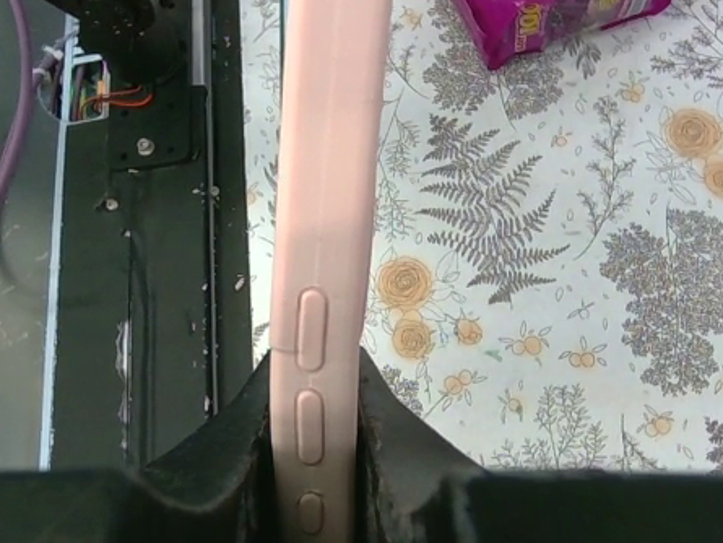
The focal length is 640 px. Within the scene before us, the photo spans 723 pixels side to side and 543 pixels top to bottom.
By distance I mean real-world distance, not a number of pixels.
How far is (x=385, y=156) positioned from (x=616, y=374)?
22.7 cm

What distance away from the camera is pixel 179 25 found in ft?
1.76

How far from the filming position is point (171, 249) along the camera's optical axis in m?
0.49

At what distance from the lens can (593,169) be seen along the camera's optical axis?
477 millimetres

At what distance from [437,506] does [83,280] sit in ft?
1.63

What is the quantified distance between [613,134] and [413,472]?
1.518 ft

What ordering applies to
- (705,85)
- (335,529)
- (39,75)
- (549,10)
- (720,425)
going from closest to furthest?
(335,529)
(720,425)
(549,10)
(705,85)
(39,75)

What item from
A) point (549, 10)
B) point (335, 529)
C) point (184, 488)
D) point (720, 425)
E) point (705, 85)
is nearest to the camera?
point (184, 488)

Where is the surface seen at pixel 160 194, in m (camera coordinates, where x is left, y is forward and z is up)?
(0.161, 0.501, 0.062)

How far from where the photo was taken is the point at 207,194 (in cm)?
50.0

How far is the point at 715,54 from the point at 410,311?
30.3 centimetres

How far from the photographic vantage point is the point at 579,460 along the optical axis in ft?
1.38

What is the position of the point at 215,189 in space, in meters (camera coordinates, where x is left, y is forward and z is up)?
(0.117, 0.503, 0.065)

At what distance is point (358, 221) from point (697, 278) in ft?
1.42

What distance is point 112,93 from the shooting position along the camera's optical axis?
0.52 m

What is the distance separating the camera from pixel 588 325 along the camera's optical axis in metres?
0.44

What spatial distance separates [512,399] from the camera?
434 mm

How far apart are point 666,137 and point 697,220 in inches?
2.62

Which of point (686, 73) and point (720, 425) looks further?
point (686, 73)

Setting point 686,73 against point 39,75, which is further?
point 39,75

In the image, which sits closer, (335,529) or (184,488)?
(184,488)

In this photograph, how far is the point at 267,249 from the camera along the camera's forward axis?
48.1 cm

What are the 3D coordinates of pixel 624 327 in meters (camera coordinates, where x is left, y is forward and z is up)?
(-0.178, 0.442, -0.038)
